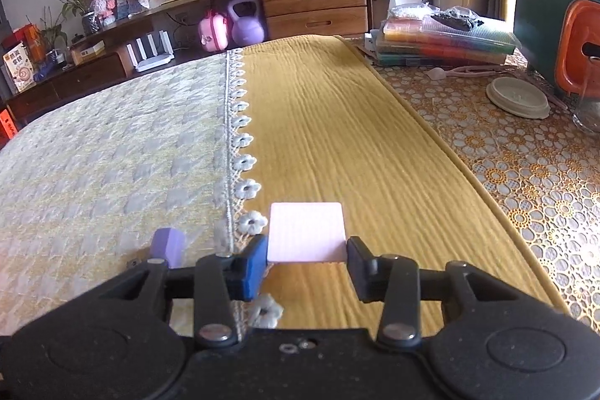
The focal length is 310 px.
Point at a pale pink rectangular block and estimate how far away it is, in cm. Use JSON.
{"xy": [304, 232], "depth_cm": 14.6}
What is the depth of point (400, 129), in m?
0.278
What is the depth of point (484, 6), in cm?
123.1
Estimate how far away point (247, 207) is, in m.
0.225
